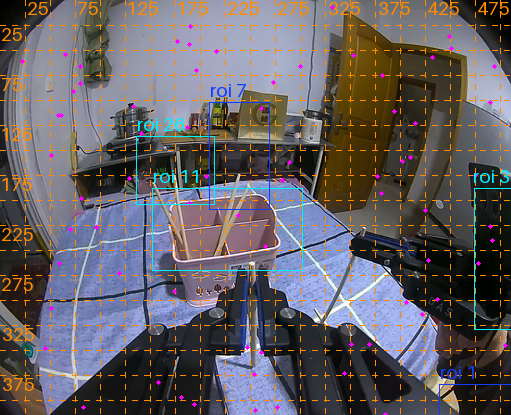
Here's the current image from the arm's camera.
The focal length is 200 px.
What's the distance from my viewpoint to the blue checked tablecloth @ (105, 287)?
27.9 centimeters
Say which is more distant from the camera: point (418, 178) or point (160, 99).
point (418, 178)
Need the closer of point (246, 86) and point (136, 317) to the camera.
point (136, 317)
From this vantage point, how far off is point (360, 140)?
146.0 centimeters
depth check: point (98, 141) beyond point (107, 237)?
yes
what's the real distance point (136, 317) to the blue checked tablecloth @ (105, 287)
10.1 centimeters
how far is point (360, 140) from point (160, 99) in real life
171.1 centimeters
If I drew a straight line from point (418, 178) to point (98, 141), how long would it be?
386.1 centimeters
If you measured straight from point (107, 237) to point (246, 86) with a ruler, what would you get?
147.4 centimeters
